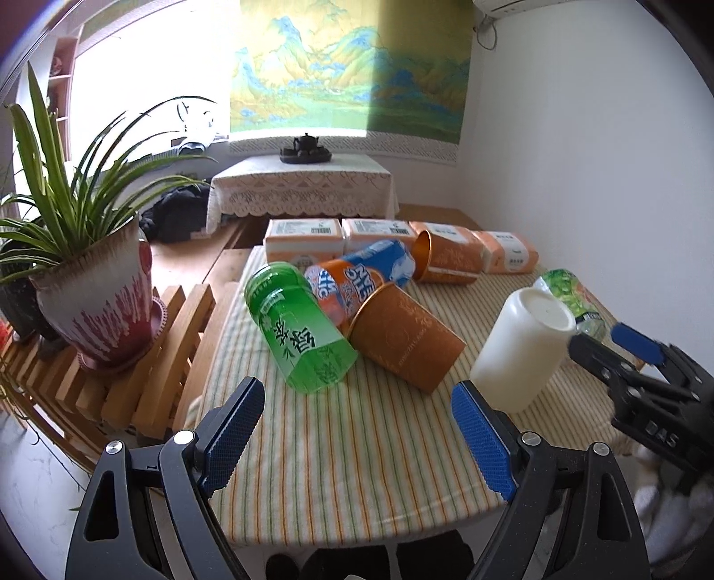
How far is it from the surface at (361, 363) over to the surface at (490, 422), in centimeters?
Just about 18.3cm.
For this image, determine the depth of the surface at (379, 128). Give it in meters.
Approximately 1.442m.
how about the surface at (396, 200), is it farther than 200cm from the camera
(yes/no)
No.
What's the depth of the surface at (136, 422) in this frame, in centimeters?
Roughly 18.8cm from the viewpoint.
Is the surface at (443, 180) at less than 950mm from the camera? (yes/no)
No.
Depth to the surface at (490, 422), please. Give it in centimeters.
Its depth is about 8.0cm.
